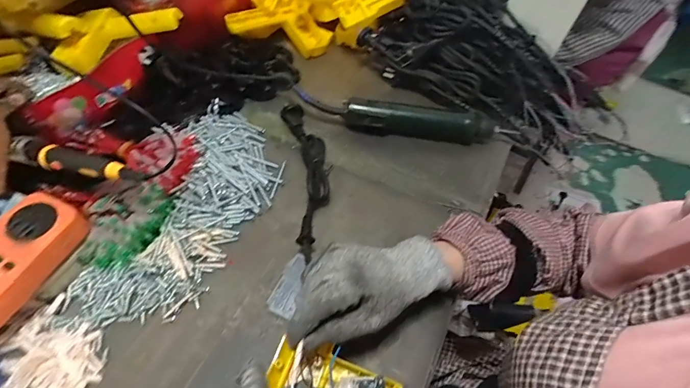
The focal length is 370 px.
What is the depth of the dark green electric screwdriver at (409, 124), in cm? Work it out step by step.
Edge pixels: (344, 113), (494, 132)
Actual size parallel to the image plane: about 21.9 cm
Size in the image = sqrt((494 - 344)^2 + (132 - 113)^2) = 151 px
Depth = focal length * actual size / size in the image = 370 * 21.9 / 151 = 53.7 cm
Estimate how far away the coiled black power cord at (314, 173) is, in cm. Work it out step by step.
Edge pixels: (291, 102), (311, 260)
Actual size parallel to the image plane: about 20.0 cm
Size in the image = sqrt((311 - 291)^2 + (260 - 102)^2) = 159 px
Depth = focal length * actual size / size in the image = 370 * 20.0 / 159 = 46.5 cm
